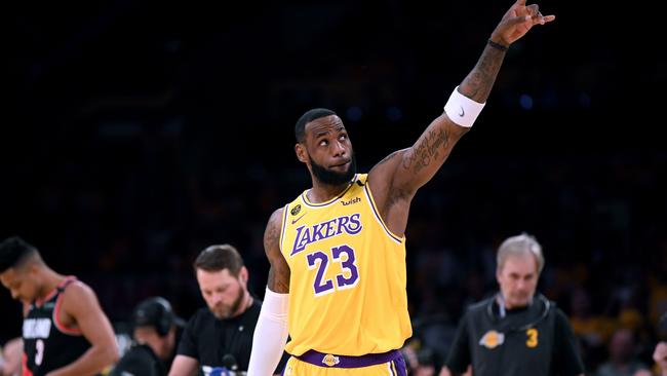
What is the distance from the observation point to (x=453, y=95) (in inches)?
355

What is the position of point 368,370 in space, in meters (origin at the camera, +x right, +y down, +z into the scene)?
(0.15, 0.80, 9.21)

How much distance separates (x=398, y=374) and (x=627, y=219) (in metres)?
14.9

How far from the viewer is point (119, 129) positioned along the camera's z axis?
3128cm

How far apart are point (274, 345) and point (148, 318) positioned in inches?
151

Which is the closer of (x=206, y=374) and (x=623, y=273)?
(x=206, y=374)

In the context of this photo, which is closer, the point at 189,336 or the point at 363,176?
the point at 363,176

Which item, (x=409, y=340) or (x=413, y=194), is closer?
(x=413, y=194)

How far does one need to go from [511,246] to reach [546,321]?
483 mm

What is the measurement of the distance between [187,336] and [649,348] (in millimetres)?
5686

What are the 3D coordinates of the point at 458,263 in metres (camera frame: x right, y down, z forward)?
(1.40, 0.85, 23.66)

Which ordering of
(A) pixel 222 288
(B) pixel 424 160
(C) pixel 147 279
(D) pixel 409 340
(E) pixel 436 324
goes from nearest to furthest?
1. (B) pixel 424 160
2. (A) pixel 222 288
3. (D) pixel 409 340
4. (E) pixel 436 324
5. (C) pixel 147 279

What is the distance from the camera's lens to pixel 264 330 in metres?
10.2

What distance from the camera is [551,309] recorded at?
40.7 ft

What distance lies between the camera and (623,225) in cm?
2392

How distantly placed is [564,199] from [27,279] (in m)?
11.9

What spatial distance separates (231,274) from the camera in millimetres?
12156

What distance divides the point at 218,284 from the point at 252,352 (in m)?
1.85

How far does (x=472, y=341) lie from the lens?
12.7 m

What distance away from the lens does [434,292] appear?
22.3 metres

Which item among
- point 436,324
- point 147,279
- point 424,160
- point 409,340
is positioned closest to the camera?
point 424,160

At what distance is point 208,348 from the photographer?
1244 cm

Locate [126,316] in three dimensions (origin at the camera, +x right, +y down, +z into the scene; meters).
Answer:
(-2.47, 1.54, 25.22)
